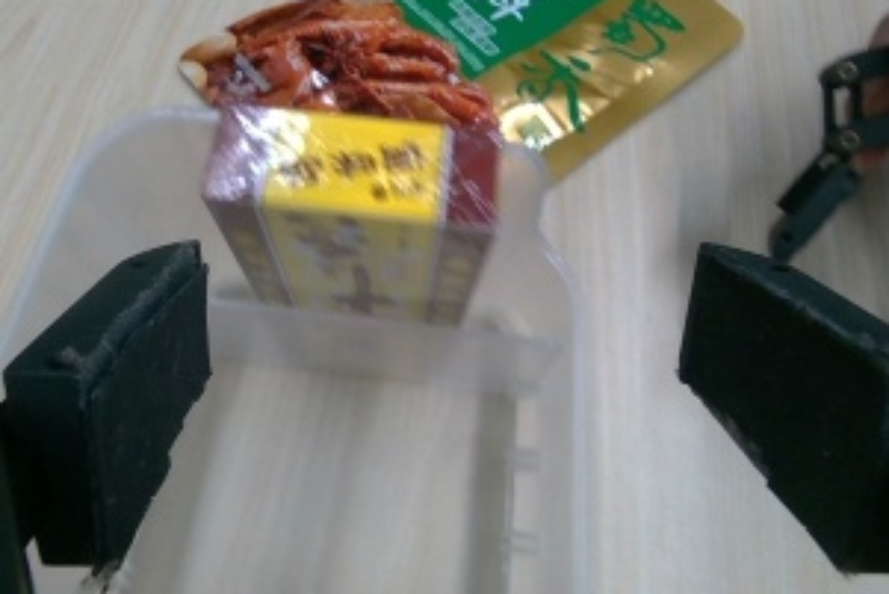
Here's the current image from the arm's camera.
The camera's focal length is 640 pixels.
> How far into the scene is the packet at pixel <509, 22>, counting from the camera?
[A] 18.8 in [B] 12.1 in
B
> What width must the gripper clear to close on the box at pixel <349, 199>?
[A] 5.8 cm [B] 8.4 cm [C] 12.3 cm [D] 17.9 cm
A
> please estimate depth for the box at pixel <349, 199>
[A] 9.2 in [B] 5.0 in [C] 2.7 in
B
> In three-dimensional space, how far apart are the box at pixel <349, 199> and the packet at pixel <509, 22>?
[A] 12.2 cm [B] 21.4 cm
B
